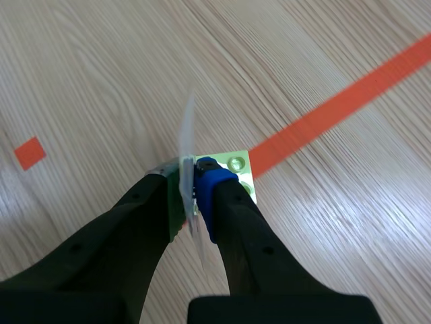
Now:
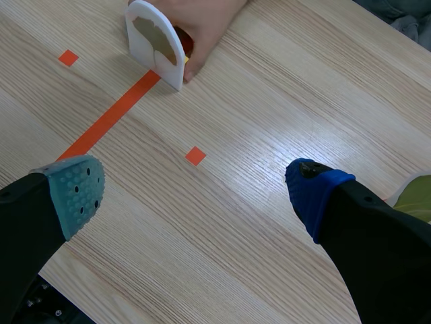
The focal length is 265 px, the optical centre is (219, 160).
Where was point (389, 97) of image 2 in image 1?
out of view
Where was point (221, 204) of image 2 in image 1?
out of view
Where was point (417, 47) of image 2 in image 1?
out of view
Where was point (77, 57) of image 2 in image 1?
[43, 155]
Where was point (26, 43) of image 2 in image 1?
out of view
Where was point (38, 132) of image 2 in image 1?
out of view
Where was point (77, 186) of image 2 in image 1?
on the gripper
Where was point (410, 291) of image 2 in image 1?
on the gripper
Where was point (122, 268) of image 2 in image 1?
out of view
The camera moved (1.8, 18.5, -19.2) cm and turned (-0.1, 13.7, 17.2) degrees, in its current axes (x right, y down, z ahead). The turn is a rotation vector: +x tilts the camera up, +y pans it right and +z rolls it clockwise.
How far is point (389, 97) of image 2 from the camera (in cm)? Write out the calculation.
In image 1: out of view, so can't triangulate
Depth by eye ≈ 41.0 cm
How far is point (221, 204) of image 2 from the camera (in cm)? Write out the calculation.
In image 1: out of view, so can't triangulate
Depth by eye ≈ 32.8 cm
